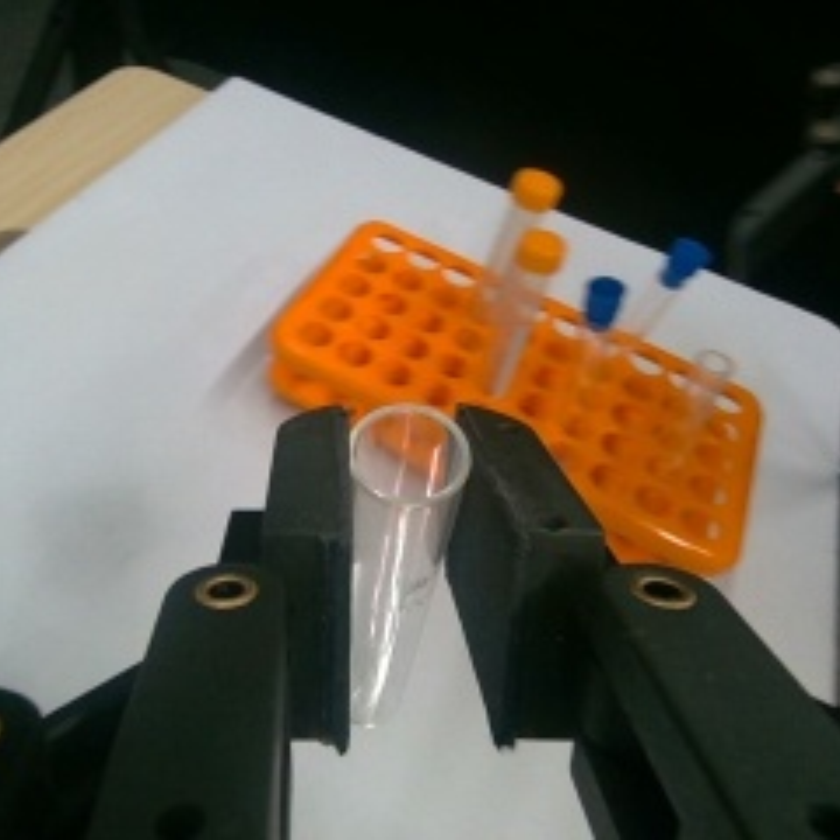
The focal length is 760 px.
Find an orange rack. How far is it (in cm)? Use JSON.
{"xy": [383, 337], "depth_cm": 39.7}
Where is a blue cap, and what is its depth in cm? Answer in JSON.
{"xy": [603, 288], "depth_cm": 31.0}
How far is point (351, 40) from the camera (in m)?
1.115
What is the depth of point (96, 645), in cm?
31.8
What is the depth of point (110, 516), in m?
0.356
